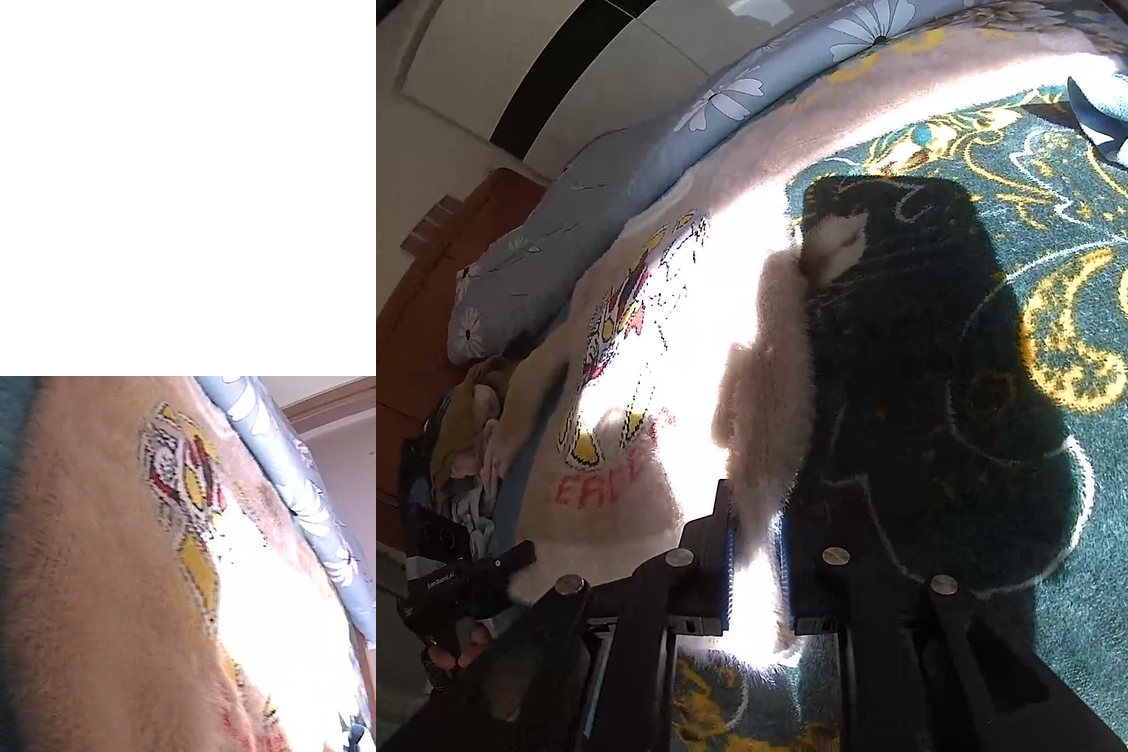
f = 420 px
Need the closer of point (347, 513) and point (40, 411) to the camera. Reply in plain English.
Point (40, 411), by the look of it.

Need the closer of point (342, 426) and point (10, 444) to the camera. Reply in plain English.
Point (10, 444), by the look of it.

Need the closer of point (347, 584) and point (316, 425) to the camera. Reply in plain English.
Point (347, 584), by the look of it.

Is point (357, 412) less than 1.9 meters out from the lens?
no

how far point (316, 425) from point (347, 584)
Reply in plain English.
The distance is about 3.07 meters.

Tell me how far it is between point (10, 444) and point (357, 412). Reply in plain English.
It comes to 3.88 meters.

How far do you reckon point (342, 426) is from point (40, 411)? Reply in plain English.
About 3.80 meters.

